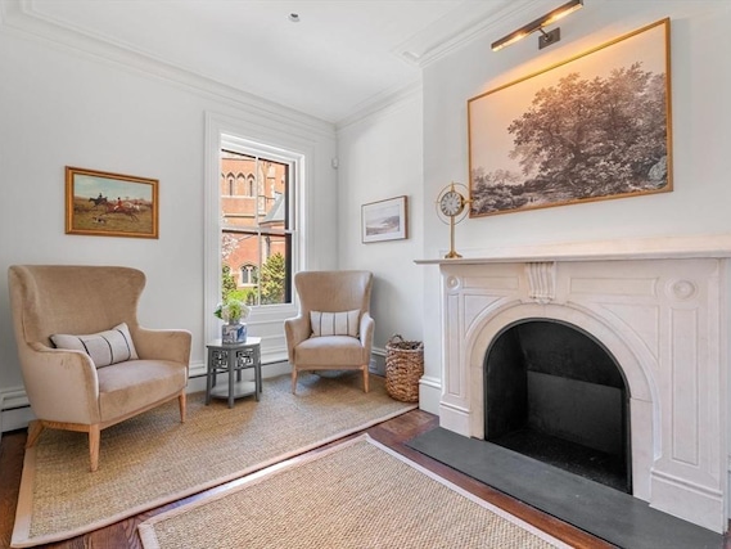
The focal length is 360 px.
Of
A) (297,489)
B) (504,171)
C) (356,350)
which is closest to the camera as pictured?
(297,489)

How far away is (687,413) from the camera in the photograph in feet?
5.21

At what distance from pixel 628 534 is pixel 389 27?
10.5 feet

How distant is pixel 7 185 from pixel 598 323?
12.4 feet

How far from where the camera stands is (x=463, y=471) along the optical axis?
1.96 meters

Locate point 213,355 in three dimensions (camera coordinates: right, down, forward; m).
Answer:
(-1.23, 0.66, 2.97)

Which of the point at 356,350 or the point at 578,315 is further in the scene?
the point at 356,350

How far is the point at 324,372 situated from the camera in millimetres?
3752

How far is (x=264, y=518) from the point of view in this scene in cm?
160

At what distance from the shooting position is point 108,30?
8.81 feet

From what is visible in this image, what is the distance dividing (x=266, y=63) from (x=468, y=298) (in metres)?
2.58

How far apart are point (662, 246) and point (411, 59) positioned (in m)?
2.21

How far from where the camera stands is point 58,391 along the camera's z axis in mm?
1991

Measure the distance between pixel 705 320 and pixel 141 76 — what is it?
407 centimetres

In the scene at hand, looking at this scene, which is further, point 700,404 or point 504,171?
point 504,171

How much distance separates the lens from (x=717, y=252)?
144cm

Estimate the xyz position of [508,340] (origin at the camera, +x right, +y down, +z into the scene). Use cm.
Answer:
(94, 43, 241)

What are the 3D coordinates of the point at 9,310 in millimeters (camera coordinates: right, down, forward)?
(-2436, 247, 2501)

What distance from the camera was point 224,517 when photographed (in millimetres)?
1603

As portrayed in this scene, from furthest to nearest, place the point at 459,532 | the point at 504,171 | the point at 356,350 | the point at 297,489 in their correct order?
the point at 356,350 > the point at 504,171 > the point at 297,489 > the point at 459,532

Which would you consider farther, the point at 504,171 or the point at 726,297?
the point at 504,171

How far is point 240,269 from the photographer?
3.78m

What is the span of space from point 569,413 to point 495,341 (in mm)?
632
